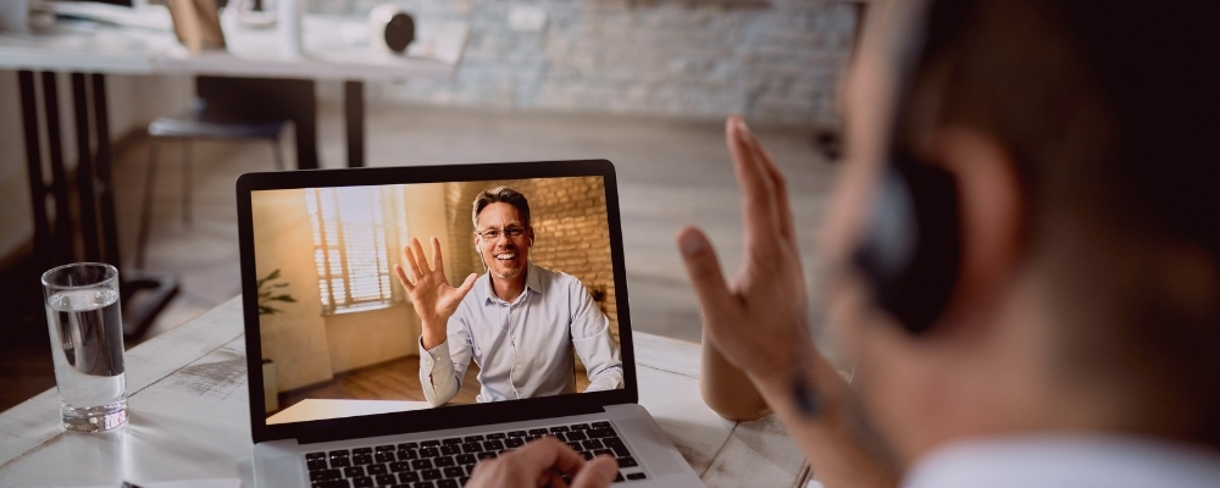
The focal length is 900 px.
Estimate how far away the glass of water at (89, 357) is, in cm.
93.1
